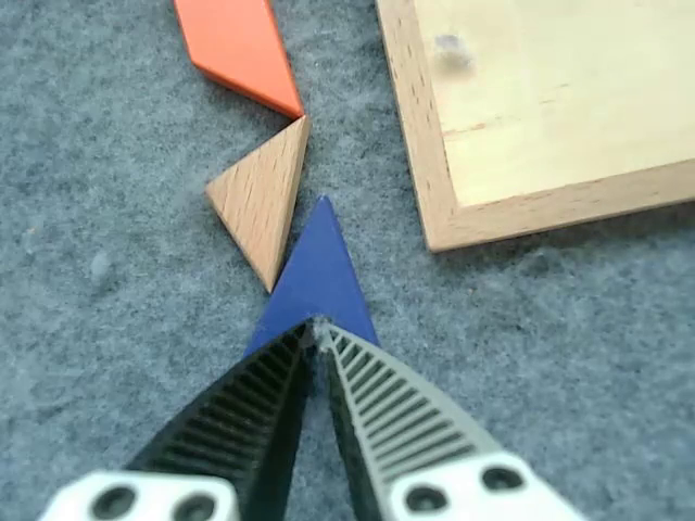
**Depth reading at the dark blue triangle located at (x=316, y=272) in centimeters?**
Close to 12.8 cm.

**Depth reading at the orange parallelogram located at (x=234, y=45) in centimeters?**
Close to 13.4 cm.

**Depth reading at the surface at (x=418, y=155) in centimeters?**
Close to 12.7 cm.

**Depth reading at the surface at (x=327, y=233) in centimeters?**
Close to 13.0 cm.

**Depth reading at the wood-coloured triangle located at (x=262, y=200) in centimeters?**
Close to 13.1 cm.

**Depth reading at the surface at (x=8, y=361) in centimeters?**
Close to 14.7 cm.

